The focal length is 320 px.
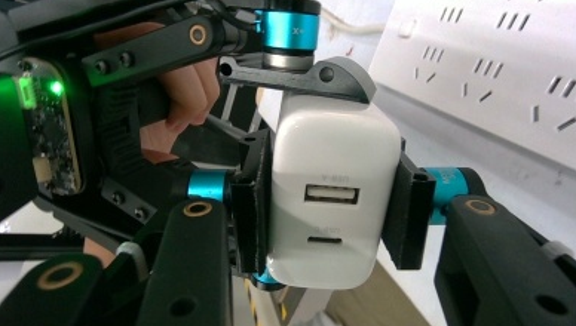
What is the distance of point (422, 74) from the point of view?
21.6cm

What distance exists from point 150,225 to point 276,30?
6.5cm

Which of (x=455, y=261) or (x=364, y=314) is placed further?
(x=364, y=314)

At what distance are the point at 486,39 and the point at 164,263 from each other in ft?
0.648

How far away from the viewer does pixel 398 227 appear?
0.328ft

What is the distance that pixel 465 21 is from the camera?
0.627ft

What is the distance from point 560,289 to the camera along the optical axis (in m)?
0.061

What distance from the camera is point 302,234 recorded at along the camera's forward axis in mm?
86

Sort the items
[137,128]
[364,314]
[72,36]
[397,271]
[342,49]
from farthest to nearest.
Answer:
[364,314]
[342,49]
[397,271]
[137,128]
[72,36]

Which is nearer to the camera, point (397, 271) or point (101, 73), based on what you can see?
point (101, 73)

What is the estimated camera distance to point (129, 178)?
3.99 inches

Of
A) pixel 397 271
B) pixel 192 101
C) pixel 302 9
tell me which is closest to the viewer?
pixel 302 9

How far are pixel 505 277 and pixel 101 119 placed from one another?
10.9 cm

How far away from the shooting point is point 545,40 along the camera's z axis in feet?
0.498

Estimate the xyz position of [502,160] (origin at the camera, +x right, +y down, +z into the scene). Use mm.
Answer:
(127, -1, 190)

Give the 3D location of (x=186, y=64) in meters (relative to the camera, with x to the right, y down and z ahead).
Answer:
(-0.026, -0.025, 0.082)

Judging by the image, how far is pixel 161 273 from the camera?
0.216 ft

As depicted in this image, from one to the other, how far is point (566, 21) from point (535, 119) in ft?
0.149

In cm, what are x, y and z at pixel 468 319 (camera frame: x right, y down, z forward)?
(4.4, 3.8, 7.9)

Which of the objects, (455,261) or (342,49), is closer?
(455,261)

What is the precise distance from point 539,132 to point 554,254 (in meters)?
0.096

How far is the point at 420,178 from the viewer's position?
9.3 centimetres
